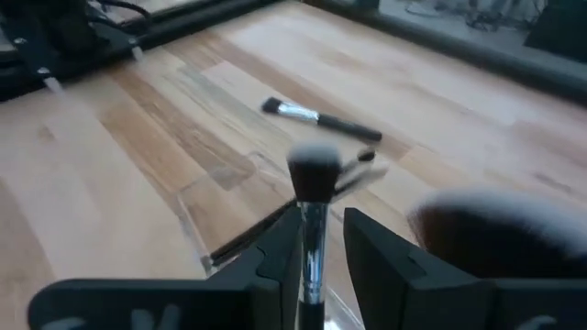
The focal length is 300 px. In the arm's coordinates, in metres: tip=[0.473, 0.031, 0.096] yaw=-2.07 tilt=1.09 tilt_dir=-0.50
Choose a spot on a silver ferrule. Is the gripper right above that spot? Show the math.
Silver ferrule: pixel (315, 210)
Going straight down, the gripper lands at: (320, 239)
Offset right in the image: about -0.003 m
Offset up in the image: about 0.009 m
Image right, in the arm's axes = (cos(yaw), sin(yaw)) = (cos(-2.07), sin(-2.07)) = (-0.479, -0.878)
Image up, in the arm's axes = (-sin(yaw), cos(yaw)) = (0.878, -0.479)
Move = offset right * image right + offset up * image up = -0.003 * (-0.479, -0.878) + 0.009 * (0.878, -0.479) = (0.009, -0.002) m
New position = tip + move = (0.473, 0.031) + (0.009, -0.002) = (0.482, 0.029) m
Distance to move = sqrt(0.009^2 + (-0.002)^2) = 0.009 m
Lined up (within 0.02 m)? 0.009 < 0.02, so yes
